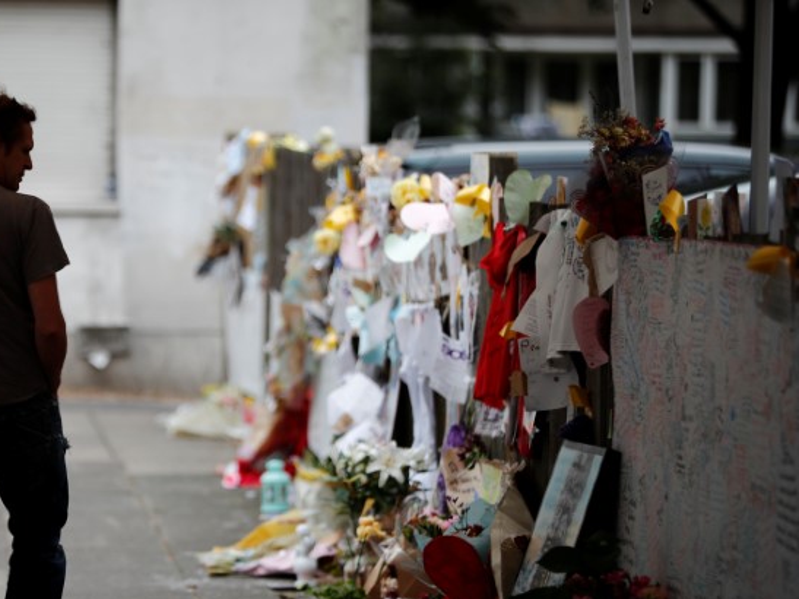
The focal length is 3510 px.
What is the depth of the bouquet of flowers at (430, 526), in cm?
1382.0
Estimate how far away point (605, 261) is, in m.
11.17
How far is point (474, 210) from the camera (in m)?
14.32
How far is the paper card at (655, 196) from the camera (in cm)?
1060.2
